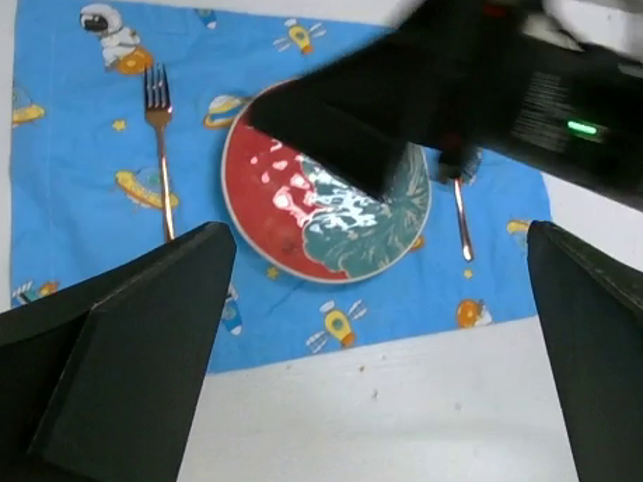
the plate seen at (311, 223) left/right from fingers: left: 7.7 cm
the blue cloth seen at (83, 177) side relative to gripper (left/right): left
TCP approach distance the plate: 21.6 cm
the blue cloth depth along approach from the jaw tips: 21.2 cm
